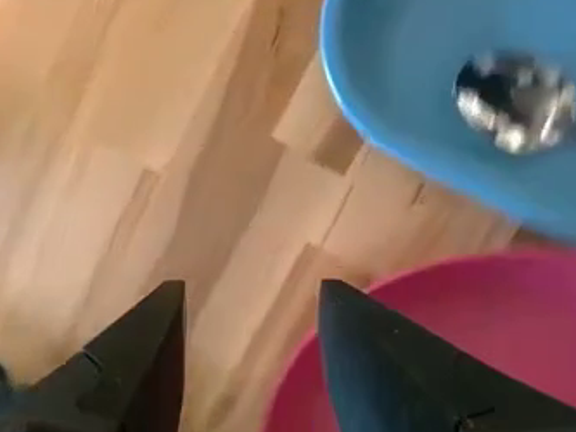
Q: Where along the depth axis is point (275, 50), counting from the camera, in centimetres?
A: 29.9 cm.
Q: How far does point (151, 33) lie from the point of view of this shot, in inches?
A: 11.9 in.
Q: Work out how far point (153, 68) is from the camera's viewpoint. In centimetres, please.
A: 30.5 cm.
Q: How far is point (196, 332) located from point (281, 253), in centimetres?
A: 7.0 cm.
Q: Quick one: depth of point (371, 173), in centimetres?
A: 30.3 cm.
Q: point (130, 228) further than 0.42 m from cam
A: Nope.
